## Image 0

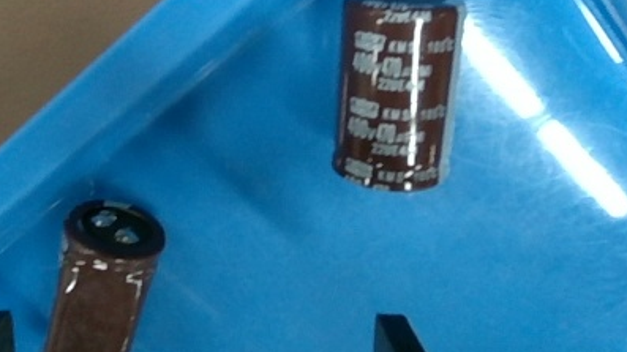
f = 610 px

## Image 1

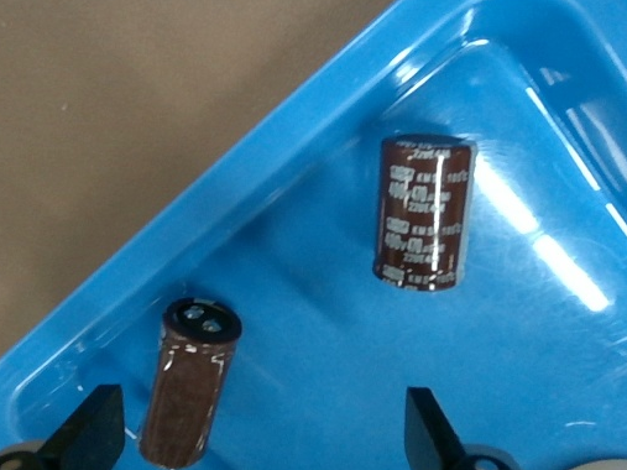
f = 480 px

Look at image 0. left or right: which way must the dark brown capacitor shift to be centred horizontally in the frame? right
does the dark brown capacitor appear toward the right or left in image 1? left
